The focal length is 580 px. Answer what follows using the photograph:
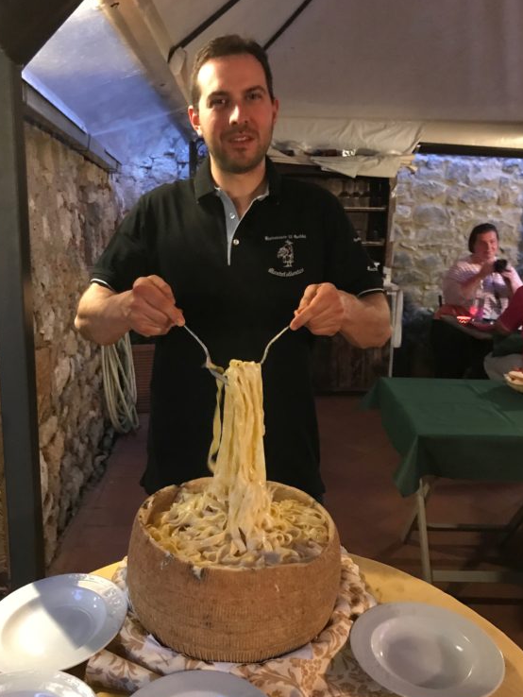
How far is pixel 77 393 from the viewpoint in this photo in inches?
124

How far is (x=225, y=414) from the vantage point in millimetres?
1063

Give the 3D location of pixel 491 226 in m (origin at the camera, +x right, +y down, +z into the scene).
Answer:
(1.88, -1.00, 4.74)

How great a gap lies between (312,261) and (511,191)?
185 inches

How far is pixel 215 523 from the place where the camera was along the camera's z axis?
95 centimetres

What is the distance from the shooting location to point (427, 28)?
307cm

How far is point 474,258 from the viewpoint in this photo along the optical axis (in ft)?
15.9

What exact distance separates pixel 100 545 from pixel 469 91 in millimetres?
3441

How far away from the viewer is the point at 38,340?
2.42 meters

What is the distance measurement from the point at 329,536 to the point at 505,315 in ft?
9.86

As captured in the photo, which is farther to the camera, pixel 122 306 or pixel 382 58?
pixel 382 58

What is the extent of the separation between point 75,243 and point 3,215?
197 cm

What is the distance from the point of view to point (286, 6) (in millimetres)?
2967

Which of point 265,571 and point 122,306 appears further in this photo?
point 122,306

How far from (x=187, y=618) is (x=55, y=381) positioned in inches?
81.0

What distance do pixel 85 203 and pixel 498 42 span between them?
2468mm

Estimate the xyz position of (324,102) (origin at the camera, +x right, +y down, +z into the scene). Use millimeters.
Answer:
(422, -1655, 3911)

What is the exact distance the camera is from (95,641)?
0.87m

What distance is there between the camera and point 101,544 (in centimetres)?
264

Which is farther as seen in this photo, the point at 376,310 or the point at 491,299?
the point at 491,299

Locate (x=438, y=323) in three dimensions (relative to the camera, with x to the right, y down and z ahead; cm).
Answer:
(148, -21, 485)

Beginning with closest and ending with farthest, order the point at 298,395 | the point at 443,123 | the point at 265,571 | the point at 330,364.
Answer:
the point at 265,571, the point at 298,395, the point at 443,123, the point at 330,364

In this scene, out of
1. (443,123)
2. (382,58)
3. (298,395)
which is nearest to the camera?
(298,395)
